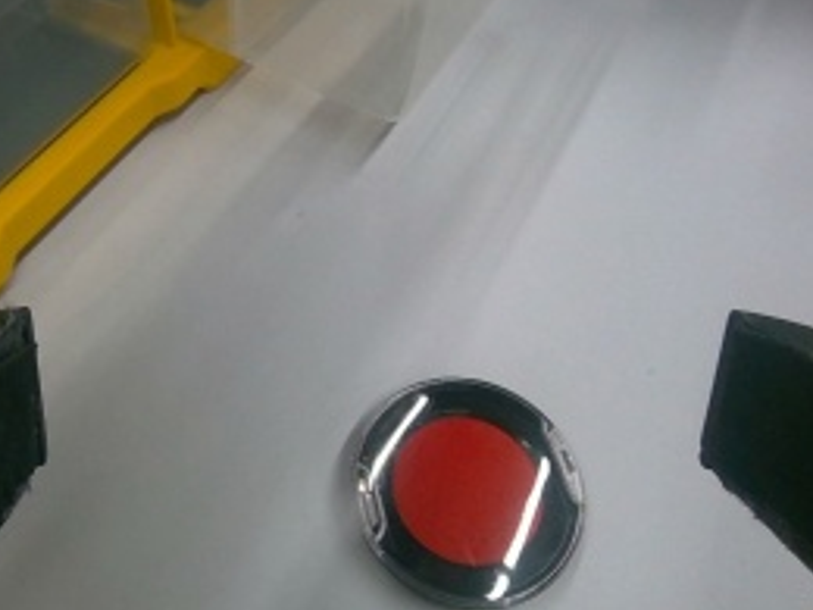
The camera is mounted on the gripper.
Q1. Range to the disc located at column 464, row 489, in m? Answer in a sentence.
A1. In camera coordinates, the disc located at column 464, row 489 has a depth of 0.184 m.

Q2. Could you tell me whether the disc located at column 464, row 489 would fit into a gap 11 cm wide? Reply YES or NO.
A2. YES.

